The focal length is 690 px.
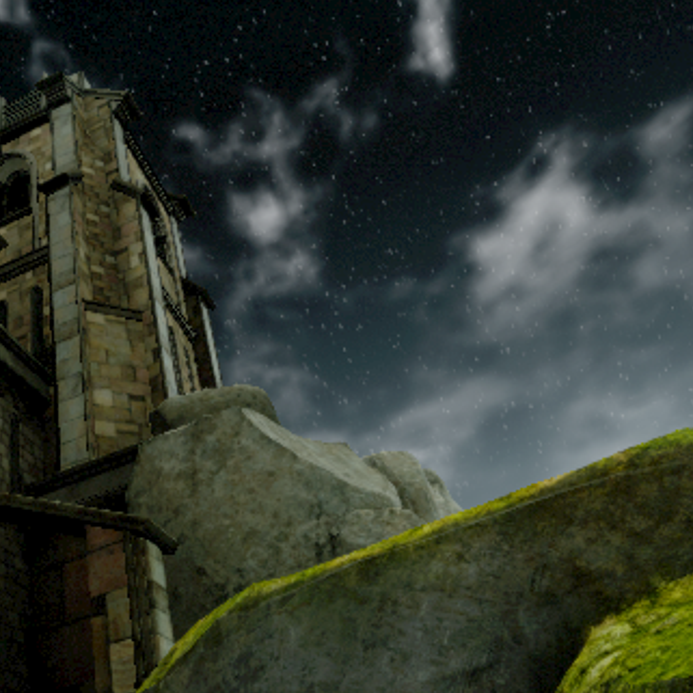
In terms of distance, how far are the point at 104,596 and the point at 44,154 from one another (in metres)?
16.5

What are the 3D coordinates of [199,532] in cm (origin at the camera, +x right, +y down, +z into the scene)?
(-240, 300, 1068)

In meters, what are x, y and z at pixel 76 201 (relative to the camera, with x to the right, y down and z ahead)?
(-7.27, -3.77, 18.71)

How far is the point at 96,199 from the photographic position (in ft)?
64.7

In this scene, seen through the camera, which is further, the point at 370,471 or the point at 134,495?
the point at 370,471

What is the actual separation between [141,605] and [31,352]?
394 inches

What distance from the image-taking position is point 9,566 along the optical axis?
11.3 m

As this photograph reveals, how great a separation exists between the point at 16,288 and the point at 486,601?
17602mm

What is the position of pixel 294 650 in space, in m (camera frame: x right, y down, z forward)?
(-0.26, 1.53, 3.27)

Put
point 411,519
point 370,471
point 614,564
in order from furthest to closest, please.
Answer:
point 370,471
point 411,519
point 614,564

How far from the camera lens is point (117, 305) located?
16766mm

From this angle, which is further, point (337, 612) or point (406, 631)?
point (337, 612)

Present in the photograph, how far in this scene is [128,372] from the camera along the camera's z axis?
51.2ft

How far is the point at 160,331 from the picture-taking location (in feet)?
55.3

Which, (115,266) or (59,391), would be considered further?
(115,266)

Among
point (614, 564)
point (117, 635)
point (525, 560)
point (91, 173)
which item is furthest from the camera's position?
point (91, 173)

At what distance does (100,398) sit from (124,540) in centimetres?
673

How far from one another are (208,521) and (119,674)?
3.43 m

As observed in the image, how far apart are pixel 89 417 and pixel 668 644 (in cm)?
1352

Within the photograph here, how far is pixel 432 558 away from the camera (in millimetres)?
3327

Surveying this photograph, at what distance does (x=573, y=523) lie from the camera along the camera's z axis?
3.14m

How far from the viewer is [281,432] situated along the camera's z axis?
43.2ft

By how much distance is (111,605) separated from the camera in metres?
8.14
